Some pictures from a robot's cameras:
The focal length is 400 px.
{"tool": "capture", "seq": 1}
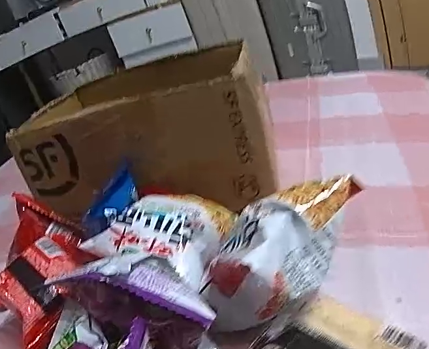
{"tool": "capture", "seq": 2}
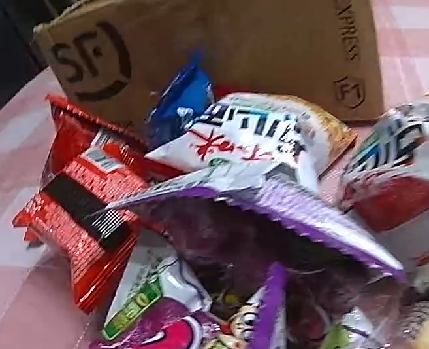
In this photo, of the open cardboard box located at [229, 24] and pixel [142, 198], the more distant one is the open cardboard box located at [229, 24].
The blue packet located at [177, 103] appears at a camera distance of 18.9 centimetres.
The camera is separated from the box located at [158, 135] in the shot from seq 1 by 27.8 centimetres.
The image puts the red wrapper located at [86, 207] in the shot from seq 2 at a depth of 15.3 centimetres.
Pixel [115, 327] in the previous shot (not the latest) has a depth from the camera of 16.3 centimetres.
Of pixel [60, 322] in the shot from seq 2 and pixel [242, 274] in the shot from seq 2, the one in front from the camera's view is pixel [242, 274] in the shot from seq 2.
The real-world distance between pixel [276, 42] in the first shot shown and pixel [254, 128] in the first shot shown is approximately 149.9 centimetres.
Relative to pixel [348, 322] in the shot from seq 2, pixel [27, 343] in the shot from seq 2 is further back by 5.3 centimetres.
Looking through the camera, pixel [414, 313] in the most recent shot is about 12.1 centimetres away.
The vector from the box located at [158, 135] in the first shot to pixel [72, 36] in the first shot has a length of 169.0 centimetres.
